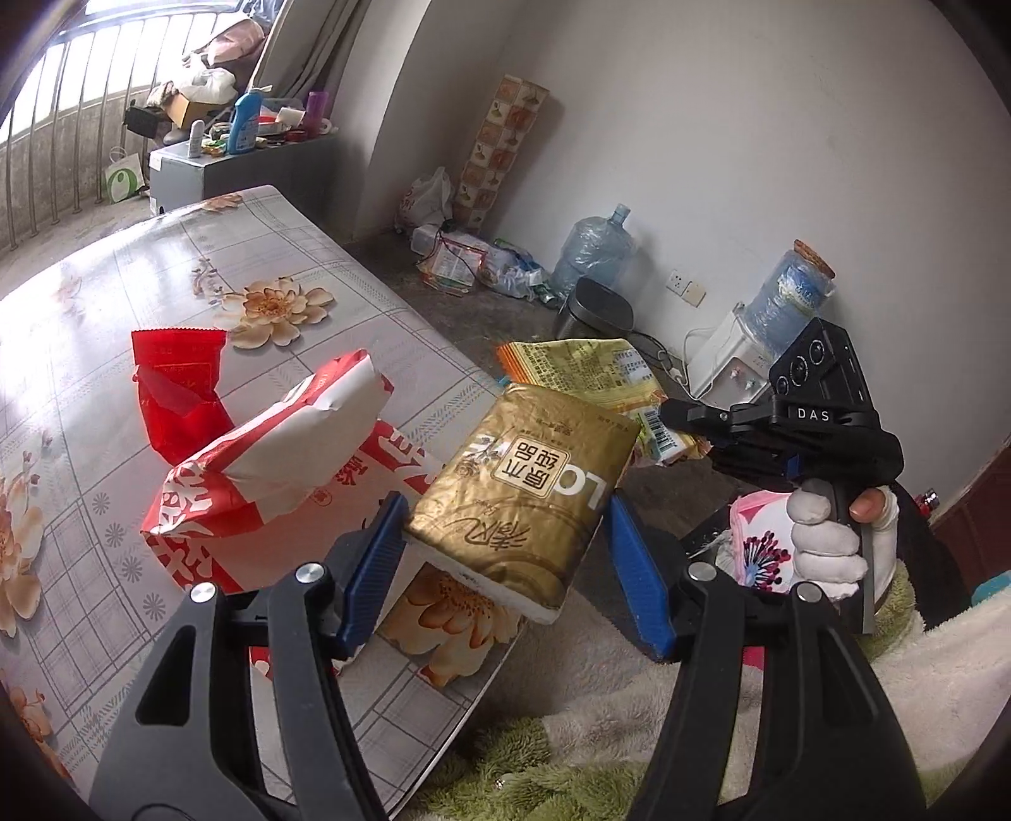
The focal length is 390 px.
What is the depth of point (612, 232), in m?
1.350
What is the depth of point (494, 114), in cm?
122.0
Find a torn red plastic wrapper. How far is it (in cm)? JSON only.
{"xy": [177, 384], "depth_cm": 17.1}
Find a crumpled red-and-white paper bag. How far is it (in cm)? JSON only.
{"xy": [279, 467], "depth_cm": 12.6}
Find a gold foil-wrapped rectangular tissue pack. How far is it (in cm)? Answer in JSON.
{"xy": [524, 485], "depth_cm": 11.7}
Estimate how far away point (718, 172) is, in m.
1.214
